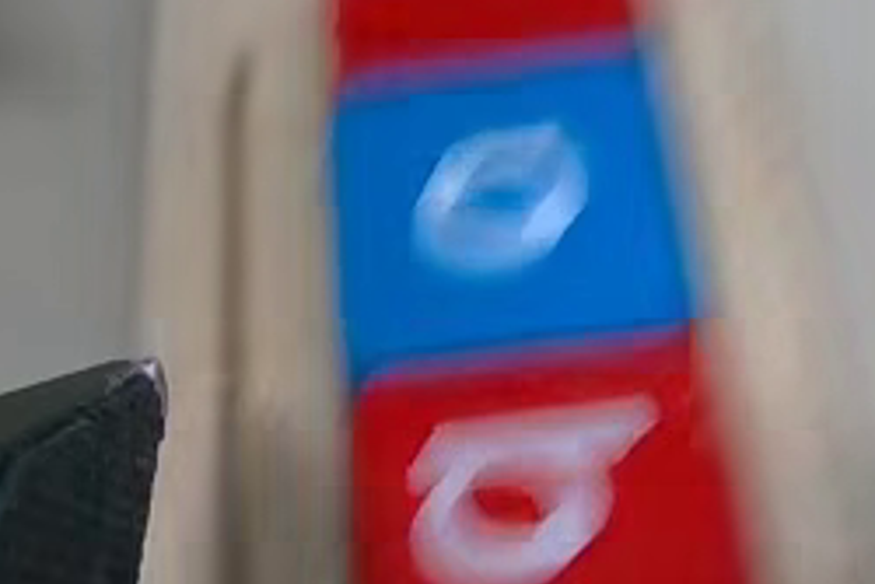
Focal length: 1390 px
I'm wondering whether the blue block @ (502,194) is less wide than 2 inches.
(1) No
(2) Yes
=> 2
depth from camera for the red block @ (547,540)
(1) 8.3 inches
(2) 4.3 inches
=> 2
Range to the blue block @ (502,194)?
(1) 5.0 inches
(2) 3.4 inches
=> 1
